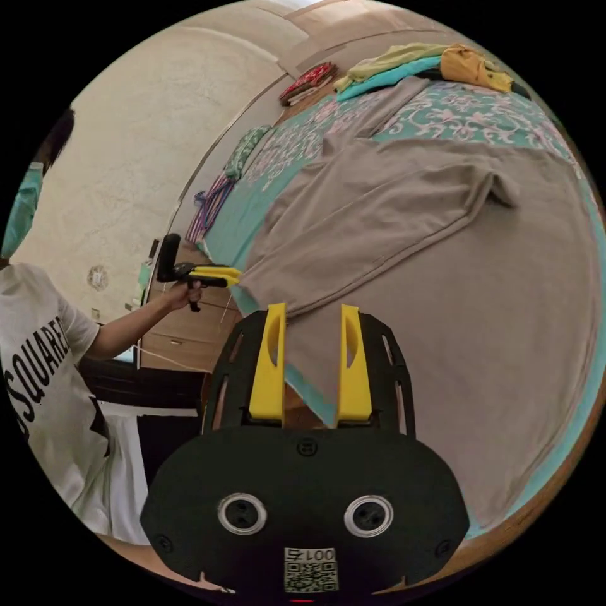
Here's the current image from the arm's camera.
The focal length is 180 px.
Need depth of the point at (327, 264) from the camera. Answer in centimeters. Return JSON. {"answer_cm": 27.8}
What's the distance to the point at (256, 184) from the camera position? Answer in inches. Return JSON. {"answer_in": 28.6}
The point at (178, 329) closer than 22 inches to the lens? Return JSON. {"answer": false}
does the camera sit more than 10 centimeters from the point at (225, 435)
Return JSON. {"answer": false}
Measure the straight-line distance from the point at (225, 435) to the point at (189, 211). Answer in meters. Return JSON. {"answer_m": 1.787}
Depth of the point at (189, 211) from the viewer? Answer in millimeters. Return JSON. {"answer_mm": 1232}
